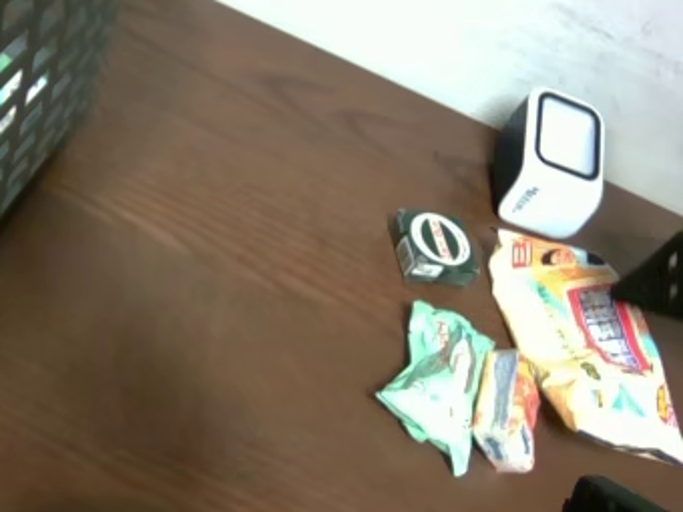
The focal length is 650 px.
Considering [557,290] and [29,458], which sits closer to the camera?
[29,458]

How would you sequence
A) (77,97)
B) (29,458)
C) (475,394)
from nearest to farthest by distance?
(29,458) → (77,97) → (475,394)

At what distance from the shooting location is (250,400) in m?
0.428

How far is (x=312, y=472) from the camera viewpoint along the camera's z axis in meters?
0.416

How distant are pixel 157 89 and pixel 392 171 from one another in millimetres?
234

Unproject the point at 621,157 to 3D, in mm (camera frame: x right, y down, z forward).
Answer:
(307, -108, 786)

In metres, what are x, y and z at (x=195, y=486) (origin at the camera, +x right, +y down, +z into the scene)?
(-0.087, 0.138, 0.376)

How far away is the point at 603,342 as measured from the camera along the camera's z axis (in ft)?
1.851

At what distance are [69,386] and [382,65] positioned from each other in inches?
19.80

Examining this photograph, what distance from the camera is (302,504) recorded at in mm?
400

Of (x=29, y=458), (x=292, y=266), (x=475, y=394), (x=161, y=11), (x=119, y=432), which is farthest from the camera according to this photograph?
(x=161, y=11)

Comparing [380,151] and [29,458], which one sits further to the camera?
[380,151]

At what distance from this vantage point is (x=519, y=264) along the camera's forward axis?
0.605 meters

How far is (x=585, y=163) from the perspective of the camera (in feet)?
2.187

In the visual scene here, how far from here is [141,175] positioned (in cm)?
50.6

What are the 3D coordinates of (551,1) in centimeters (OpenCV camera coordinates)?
(19.8, -24.5, 67.6)

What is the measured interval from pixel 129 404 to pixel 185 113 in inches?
11.29

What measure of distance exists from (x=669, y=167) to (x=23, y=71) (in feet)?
2.331

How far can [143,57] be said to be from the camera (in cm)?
59.6

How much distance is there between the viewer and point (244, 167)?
0.561 m

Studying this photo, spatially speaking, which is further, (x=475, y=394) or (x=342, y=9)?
(x=342, y=9)

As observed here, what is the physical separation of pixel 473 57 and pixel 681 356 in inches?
14.12

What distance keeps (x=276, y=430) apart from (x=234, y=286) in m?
0.115
